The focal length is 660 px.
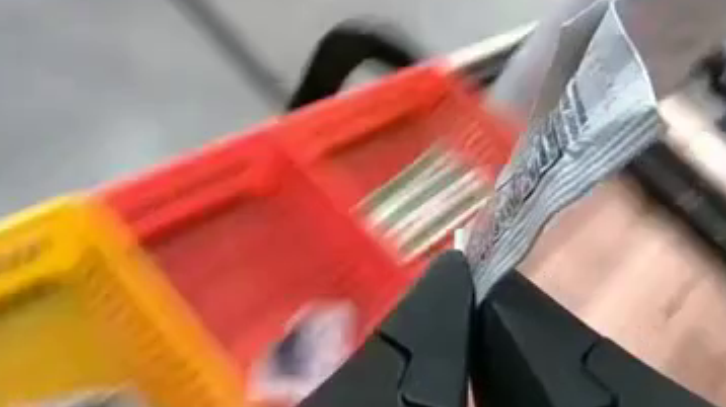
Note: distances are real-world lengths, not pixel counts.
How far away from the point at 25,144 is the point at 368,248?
129.4 cm

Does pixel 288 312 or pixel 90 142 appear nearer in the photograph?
pixel 288 312

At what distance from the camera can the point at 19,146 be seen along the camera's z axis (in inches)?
55.60

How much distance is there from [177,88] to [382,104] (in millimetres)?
1376

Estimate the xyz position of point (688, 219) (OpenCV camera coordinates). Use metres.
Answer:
(0.276, 0.014, 0.540)

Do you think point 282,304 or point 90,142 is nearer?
point 282,304

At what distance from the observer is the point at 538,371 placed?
0.066 m

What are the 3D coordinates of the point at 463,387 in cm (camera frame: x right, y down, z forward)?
(1.0, 1.8, 6.5)

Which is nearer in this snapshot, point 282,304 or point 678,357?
point 282,304

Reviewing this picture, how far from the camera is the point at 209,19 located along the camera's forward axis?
189.6cm

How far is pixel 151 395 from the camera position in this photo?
290 millimetres

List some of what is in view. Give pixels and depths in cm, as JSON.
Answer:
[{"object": "red tray", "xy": [337, 213], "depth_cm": 35.5}]

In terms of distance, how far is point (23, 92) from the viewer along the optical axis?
59.05 inches

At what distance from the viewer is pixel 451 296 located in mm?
87

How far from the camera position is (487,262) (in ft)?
0.303

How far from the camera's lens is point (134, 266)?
27.7 cm

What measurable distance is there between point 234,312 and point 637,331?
0.276m

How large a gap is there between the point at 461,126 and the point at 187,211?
0.684 feet
